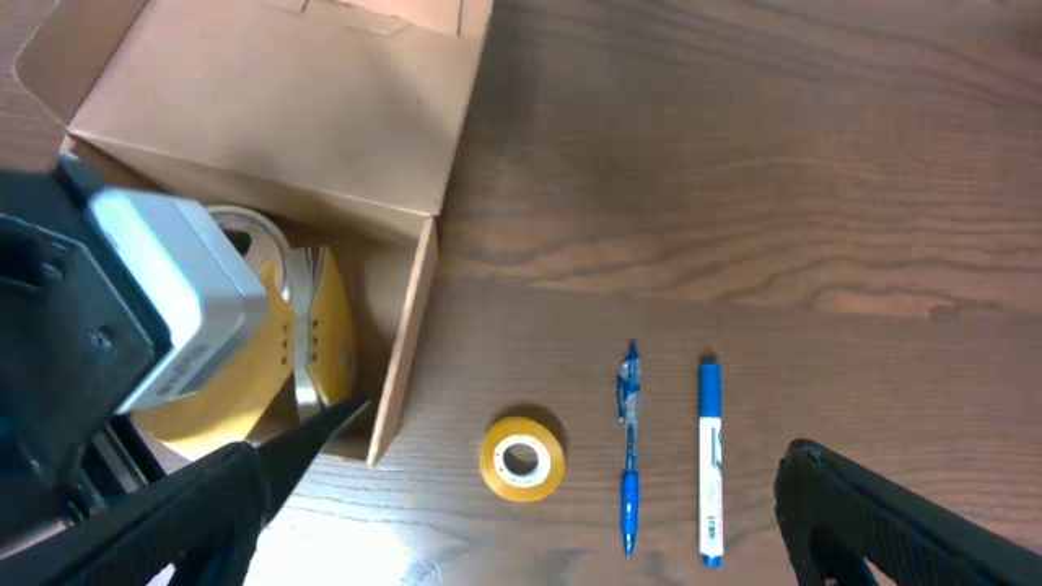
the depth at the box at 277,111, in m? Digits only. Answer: 0.290
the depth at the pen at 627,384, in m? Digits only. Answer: 0.377
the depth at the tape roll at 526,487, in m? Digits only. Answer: 0.350
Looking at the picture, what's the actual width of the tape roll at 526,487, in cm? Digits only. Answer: 5.6
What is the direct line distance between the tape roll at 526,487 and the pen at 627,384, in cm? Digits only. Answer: 10.0
